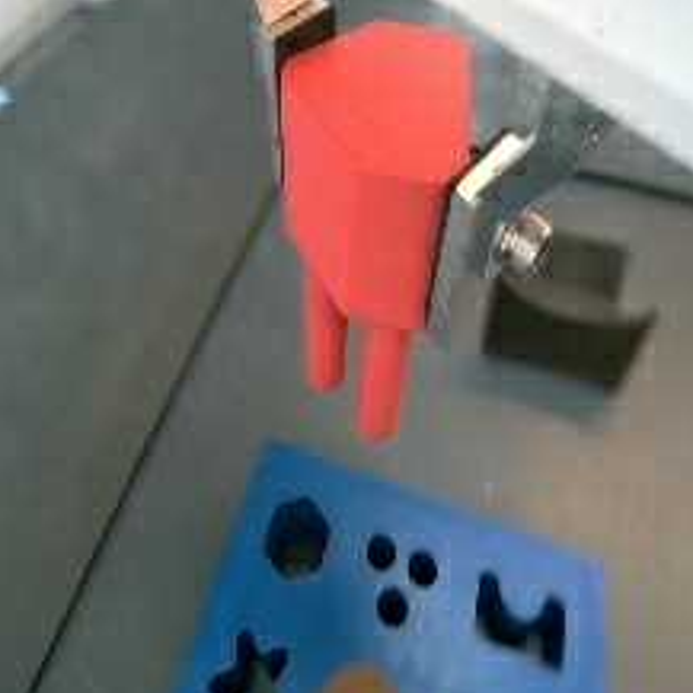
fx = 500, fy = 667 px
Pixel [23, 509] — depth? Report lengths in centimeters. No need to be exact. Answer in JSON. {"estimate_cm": 33}
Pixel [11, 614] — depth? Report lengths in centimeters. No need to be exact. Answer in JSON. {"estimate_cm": 32}
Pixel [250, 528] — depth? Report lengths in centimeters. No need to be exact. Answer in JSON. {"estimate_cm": 33}
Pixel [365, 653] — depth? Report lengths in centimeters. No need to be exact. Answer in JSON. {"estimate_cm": 29}
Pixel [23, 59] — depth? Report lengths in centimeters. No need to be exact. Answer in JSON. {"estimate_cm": 72}
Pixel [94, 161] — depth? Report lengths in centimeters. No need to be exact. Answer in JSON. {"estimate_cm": 41}
